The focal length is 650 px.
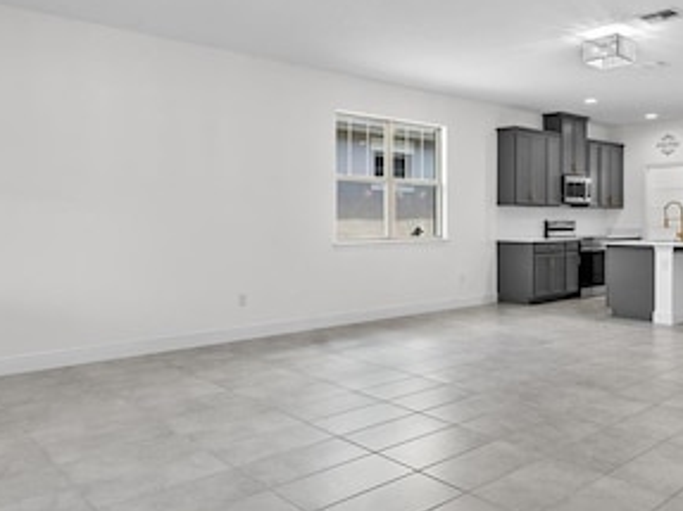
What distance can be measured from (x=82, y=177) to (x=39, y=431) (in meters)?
2.29

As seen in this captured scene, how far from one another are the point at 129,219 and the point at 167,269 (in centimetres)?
54

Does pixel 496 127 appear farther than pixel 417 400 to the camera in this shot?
Yes

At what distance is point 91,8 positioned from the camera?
5.04m

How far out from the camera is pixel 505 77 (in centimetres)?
695

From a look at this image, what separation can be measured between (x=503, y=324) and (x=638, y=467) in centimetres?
411

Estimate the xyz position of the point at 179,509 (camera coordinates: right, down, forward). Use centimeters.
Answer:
(-63, 101, 275)

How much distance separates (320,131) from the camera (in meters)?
6.86

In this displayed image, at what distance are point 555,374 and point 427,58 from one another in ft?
10.8

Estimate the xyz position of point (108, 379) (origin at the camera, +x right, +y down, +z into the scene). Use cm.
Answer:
(-164, 87, 493)

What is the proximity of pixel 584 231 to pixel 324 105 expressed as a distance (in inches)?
213

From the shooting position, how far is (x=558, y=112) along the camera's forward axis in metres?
9.15

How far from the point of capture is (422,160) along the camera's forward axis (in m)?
8.08

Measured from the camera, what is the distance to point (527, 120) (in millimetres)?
9136

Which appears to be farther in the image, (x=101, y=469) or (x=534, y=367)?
(x=534, y=367)

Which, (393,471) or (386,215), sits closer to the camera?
(393,471)

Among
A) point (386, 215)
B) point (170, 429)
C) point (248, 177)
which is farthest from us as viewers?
point (386, 215)

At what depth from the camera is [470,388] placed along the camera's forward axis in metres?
4.38

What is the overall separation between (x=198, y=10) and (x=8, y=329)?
276 cm

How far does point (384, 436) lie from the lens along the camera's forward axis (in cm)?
352

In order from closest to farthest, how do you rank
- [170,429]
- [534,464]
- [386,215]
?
[534,464] < [170,429] < [386,215]

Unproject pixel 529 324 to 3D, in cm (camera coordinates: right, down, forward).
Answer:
(206, 74, 694)

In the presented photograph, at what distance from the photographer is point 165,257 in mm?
5859
